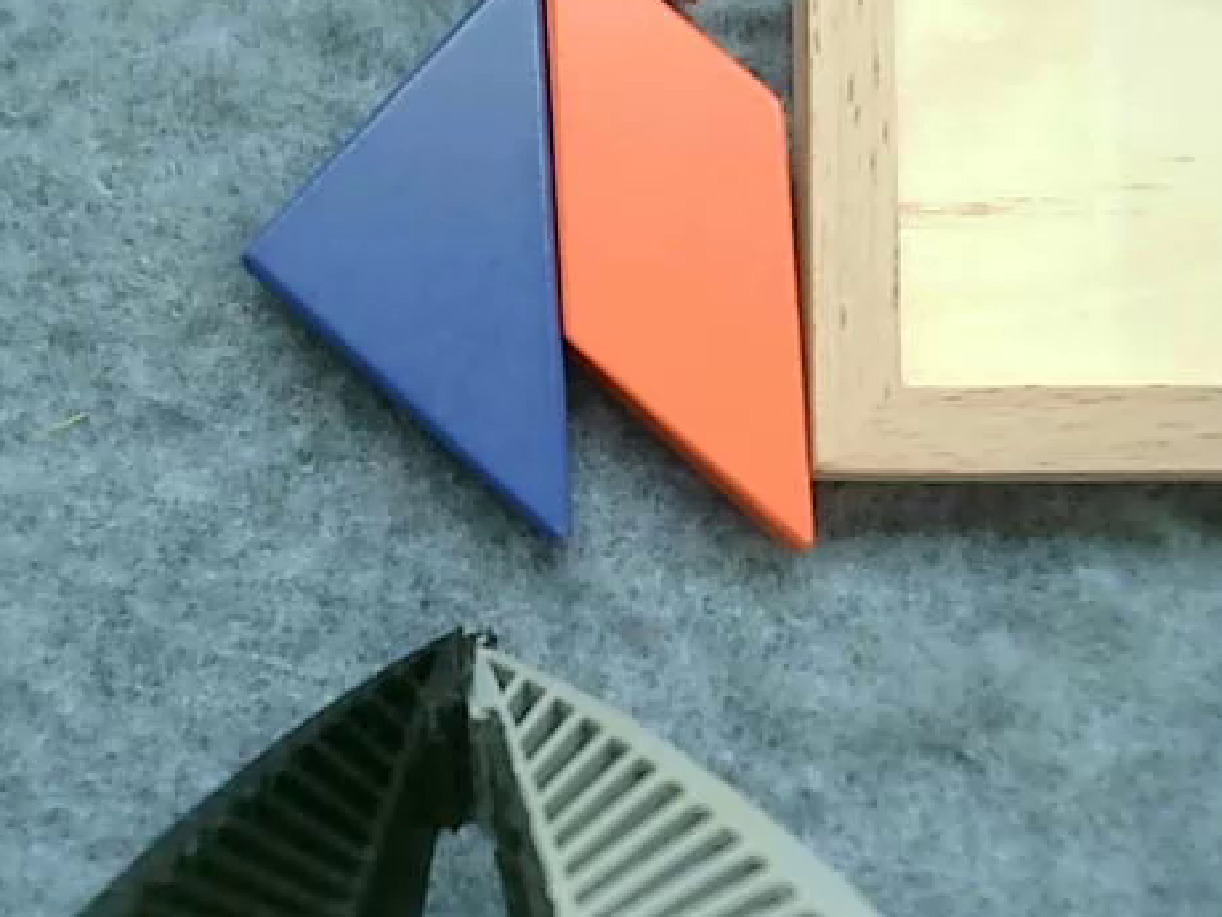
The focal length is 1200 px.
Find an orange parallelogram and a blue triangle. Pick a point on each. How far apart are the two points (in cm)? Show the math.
Orange parallelogram: at (681, 301), depth ≈ 12.7 cm
Blue triangle: at (415, 248), depth ≈ 12.7 cm
Offset across the image ≈ 2.9 cm
Depth offset = 12.7 - 12.7 = 0.0 cm
Total distance = √(offset across the image² + depth offset²) = √(2.9² + 0.0²) = 2.9 cm
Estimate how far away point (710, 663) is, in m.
0.132
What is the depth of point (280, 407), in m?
0.136
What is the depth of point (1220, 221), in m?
0.132
